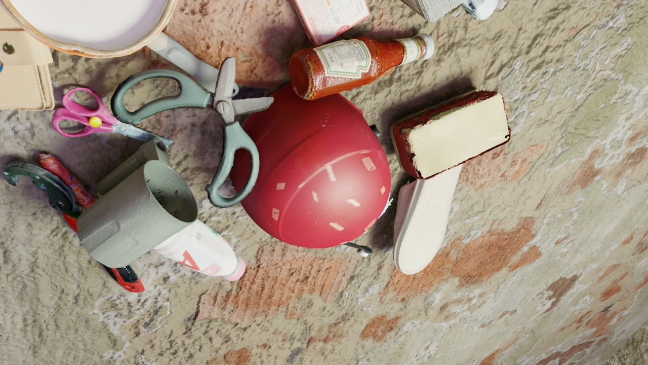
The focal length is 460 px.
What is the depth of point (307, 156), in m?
0.532
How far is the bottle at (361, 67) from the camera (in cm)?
57.6
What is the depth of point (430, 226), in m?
0.794
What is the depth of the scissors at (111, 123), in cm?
53.0
